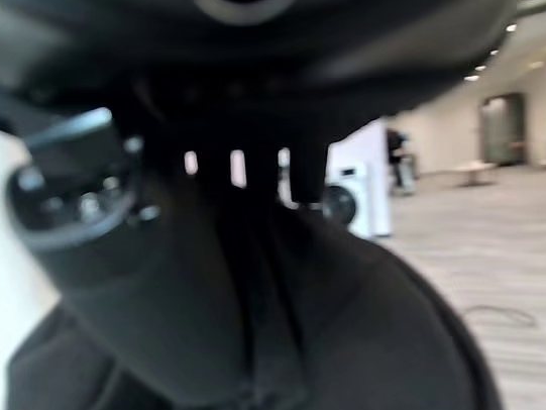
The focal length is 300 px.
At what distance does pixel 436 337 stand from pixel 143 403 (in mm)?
94

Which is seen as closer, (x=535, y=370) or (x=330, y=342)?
(x=330, y=342)

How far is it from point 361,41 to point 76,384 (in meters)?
0.132

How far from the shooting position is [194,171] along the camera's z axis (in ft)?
0.279

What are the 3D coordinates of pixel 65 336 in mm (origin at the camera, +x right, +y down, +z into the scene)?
(-74, 47, 106)

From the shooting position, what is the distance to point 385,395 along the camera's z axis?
0.088 m

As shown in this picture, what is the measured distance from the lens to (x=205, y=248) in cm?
7.4

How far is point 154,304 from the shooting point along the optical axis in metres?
0.065

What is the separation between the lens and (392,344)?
0.096 meters

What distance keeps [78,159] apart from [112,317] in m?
0.034

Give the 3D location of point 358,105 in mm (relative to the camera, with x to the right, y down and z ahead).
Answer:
(17, -20, 62)

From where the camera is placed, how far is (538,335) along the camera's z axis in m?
1.121

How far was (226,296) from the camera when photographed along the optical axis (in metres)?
0.081

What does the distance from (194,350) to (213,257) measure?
0.024 meters

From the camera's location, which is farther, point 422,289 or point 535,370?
point 535,370

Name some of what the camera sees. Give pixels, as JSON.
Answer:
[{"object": "black cloth", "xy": [359, 353]}]

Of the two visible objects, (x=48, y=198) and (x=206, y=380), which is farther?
(x=206, y=380)

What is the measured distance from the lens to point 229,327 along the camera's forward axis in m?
0.082
